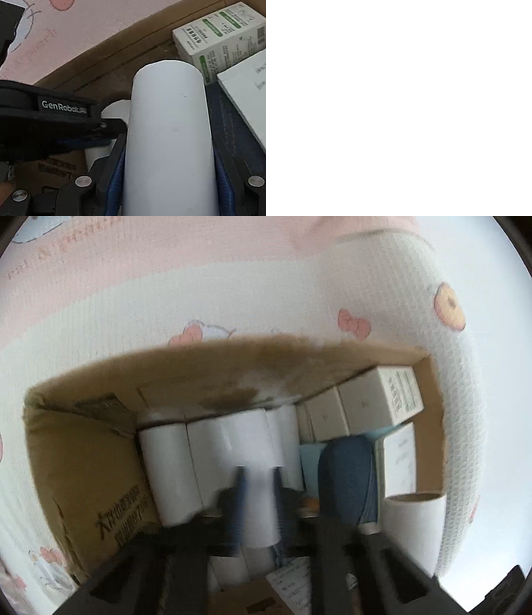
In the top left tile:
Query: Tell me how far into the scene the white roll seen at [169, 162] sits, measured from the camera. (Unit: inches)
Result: 3.6 inches
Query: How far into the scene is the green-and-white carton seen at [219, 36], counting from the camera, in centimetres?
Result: 17.9 centimetres
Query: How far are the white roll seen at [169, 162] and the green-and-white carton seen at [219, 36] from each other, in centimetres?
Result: 13.7 centimetres
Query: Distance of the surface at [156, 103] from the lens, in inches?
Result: 4.3 inches
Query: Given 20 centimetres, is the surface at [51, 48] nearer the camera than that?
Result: No
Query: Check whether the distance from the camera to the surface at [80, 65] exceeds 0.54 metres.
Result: No
